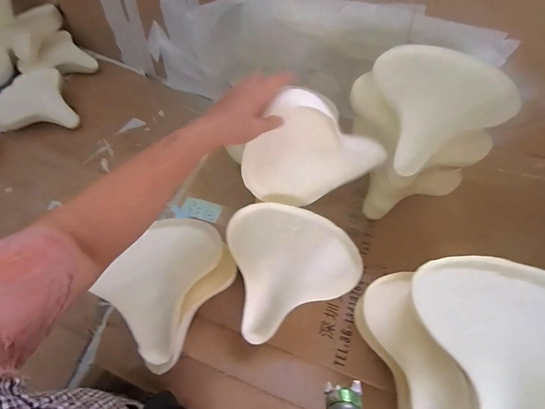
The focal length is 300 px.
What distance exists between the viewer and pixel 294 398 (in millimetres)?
516

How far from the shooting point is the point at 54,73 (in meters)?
0.943

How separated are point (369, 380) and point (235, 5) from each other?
90.7cm

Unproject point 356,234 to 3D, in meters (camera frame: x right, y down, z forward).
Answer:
(0.194, 0.070, 0.685)

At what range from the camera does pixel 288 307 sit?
540 mm

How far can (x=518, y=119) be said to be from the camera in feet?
2.215

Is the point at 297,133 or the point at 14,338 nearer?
the point at 14,338

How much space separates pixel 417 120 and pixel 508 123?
1.061 ft

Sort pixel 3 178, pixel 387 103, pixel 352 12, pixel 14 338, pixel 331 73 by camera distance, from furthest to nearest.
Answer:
pixel 3 178, pixel 331 73, pixel 352 12, pixel 387 103, pixel 14 338

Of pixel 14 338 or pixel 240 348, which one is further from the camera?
pixel 240 348

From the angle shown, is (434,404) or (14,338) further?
(434,404)

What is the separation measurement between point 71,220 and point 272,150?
0.288 meters

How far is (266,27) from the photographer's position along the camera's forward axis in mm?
772

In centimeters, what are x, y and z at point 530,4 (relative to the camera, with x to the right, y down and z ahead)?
(46.6, -36.0, 53.3)

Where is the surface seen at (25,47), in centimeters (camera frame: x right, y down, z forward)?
(-83.6, -53.1, 100.0)

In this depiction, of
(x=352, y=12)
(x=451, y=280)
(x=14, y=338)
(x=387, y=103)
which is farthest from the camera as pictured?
(x=352, y=12)

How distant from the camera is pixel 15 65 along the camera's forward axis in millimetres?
1022

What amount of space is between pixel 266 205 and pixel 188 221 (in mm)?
163

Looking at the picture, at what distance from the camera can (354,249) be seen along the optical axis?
21.42 inches

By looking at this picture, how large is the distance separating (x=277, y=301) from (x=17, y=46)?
124.4 cm

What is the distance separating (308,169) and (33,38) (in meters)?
1.213

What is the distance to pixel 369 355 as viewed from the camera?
57.2cm

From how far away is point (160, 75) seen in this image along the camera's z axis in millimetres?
1092
